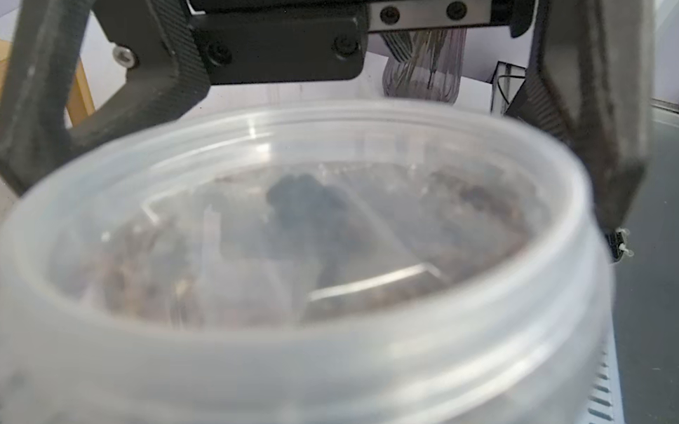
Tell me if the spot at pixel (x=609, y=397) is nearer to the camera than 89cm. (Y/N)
Y
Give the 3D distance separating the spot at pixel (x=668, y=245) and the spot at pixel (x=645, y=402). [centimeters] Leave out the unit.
19.6
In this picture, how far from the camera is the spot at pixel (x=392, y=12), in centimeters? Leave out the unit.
14.1
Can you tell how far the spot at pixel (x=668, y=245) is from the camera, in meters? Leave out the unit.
0.512
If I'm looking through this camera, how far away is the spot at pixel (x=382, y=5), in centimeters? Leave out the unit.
13.8
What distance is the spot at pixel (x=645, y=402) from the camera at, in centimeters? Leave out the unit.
39.1
